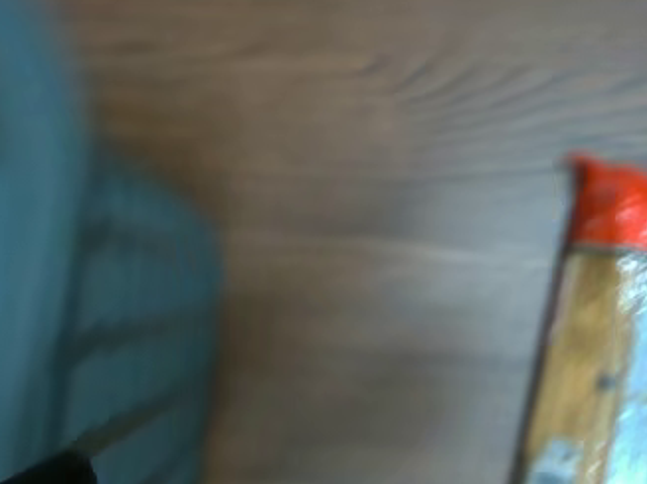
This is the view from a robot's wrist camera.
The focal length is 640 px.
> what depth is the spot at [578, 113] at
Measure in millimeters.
Roughly 408mm from the viewpoint.
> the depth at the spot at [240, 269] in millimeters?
Roughly 437mm from the viewpoint.
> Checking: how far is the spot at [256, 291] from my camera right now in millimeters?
That's 434mm.
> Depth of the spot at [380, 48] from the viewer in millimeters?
Roughly 433mm from the viewpoint.
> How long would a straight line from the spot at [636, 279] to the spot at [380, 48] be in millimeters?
Around 223mm, point to point.
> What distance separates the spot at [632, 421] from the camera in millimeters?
Roughly 343mm.
